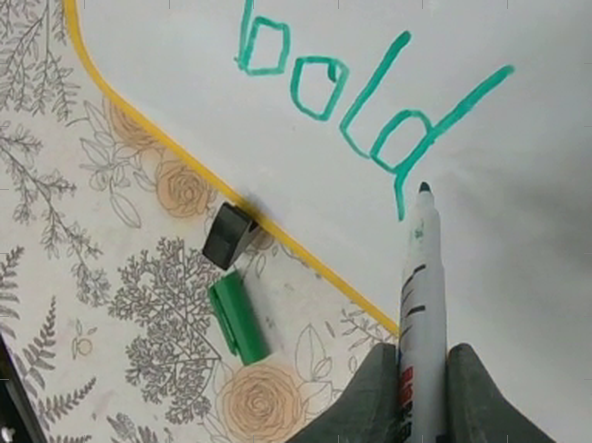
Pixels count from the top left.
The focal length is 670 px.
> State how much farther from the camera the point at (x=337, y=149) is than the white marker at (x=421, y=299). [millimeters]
Roughly 84 millimeters farther from the camera.
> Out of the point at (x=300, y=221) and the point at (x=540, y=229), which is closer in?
The closer one is the point at (x=540, y=229).
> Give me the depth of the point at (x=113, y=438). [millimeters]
The point at (x=113, y=438) sits about 332 millimeters away.
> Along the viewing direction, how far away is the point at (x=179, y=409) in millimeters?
Looks like 322 millimeters.
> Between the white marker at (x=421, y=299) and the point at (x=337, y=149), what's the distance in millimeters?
I get 94 millimeters.
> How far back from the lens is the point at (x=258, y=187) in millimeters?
It's roughly 272 millimeters from the lens.
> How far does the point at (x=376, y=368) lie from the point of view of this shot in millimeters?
That's 121 millimeters.
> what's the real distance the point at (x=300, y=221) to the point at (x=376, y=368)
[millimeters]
I get 148 millimeters.
